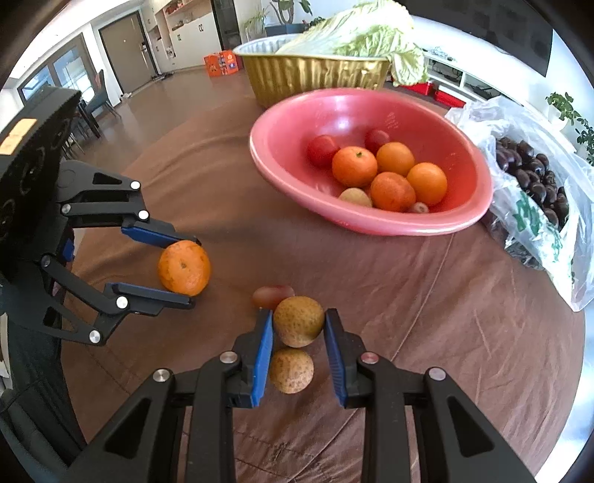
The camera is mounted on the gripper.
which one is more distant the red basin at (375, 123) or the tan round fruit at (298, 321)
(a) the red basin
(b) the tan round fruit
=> a
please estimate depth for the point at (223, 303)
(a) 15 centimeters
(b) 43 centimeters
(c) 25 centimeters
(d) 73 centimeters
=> a
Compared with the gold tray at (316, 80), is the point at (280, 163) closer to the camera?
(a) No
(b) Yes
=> b
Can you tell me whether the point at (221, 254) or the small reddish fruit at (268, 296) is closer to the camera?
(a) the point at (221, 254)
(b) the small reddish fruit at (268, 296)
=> b
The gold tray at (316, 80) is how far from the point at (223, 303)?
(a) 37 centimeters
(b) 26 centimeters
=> b
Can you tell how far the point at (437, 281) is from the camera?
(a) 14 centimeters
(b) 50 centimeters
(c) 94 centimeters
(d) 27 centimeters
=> a
